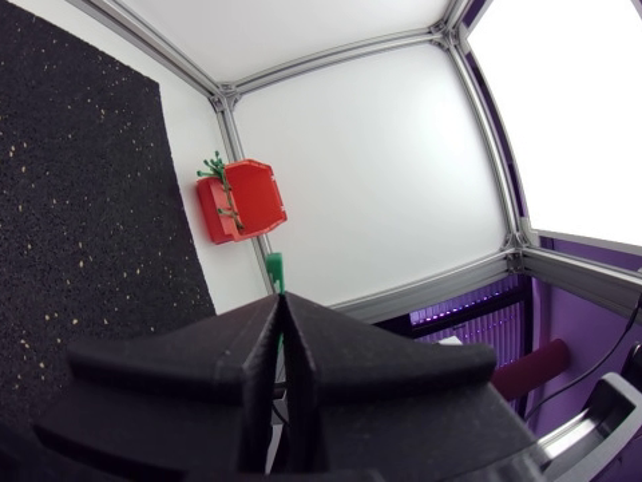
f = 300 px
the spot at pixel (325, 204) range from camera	33.7 inches
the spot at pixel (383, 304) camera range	32.9 inches
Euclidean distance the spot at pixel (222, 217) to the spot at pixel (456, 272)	25.7 inches
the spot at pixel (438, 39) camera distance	29.1 inches
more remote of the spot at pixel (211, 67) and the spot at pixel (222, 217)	the spot at pixel (211, 67)
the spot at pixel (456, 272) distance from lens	32.0 inches
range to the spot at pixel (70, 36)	8.6 inches
